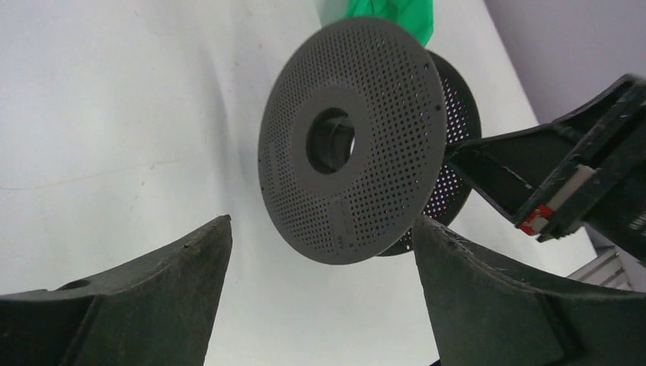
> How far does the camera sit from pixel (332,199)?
About 25.8 centimetres from the camera.
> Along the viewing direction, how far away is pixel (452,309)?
Roughly 10.4 centimetres from the viewpoint.
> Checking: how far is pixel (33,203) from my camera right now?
Roughly 28.3 centimetres from the viewpoint.
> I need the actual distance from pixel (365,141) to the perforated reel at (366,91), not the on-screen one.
Close to 3.7 centimetres.
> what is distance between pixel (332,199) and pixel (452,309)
Roughly 16.0 centimetres in a straight line.
